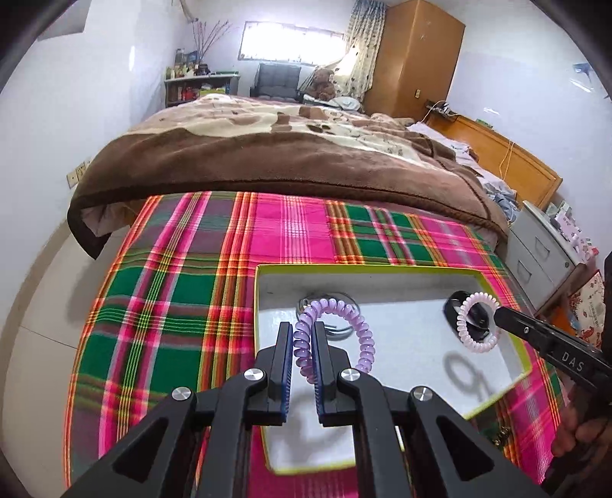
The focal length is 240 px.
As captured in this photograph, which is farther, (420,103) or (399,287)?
(420,103)

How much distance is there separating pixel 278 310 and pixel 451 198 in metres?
0.797

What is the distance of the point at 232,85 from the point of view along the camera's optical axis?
1.835 m

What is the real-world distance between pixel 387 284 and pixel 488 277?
0.228 meters

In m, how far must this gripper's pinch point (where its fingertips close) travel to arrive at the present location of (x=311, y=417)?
0.069

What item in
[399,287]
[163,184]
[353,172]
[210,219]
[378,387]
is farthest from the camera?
[353,172]

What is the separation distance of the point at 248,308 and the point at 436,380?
0.180m

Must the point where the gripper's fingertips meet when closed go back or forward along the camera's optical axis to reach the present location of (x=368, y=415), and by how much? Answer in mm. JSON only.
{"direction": "back", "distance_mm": 76}

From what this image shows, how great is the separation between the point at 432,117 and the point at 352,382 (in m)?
2.499

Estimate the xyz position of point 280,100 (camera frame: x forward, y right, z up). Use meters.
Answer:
(1.819, -0.221, 1.593)

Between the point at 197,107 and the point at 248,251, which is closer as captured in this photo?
the point at 248,251

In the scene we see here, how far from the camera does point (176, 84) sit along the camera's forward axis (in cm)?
159.9

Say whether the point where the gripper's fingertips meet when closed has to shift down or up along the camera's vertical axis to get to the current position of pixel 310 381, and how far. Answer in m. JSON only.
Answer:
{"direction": "down", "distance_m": 0.031}

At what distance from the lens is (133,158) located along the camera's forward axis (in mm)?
458

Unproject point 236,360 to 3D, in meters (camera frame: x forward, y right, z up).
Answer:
(0.160, -0.050, -0.069)

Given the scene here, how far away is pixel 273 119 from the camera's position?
0.819 m

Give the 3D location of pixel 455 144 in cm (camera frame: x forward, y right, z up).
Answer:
(130.3, 113.6, 91.7)

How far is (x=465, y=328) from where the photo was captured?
16.7 centimetres

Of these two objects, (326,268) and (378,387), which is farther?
(326,268)

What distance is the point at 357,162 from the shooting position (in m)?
0.676

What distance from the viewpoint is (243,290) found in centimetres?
20.6

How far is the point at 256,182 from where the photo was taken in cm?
55.3

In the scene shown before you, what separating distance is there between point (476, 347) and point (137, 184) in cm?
72.2

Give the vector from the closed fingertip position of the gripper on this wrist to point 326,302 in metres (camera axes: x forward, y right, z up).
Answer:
(0.009, 0.014, 0.014)

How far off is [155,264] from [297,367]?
166 mm

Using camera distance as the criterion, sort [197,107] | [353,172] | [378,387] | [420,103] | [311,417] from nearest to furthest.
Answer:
[378,387]
[311,417]
[353,172]
[197,107]
[420,103]

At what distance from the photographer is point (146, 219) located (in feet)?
0.816
